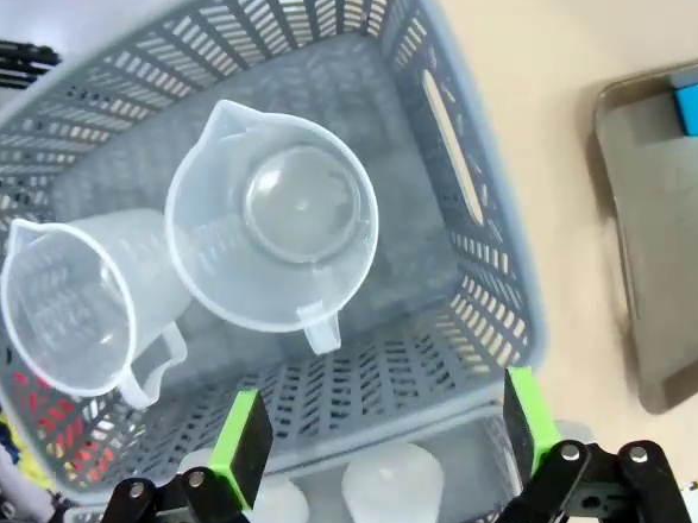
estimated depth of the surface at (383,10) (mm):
213
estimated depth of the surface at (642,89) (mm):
257
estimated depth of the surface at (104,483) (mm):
214
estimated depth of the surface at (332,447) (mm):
193
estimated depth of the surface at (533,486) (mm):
79
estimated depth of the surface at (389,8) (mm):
203
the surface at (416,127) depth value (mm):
270
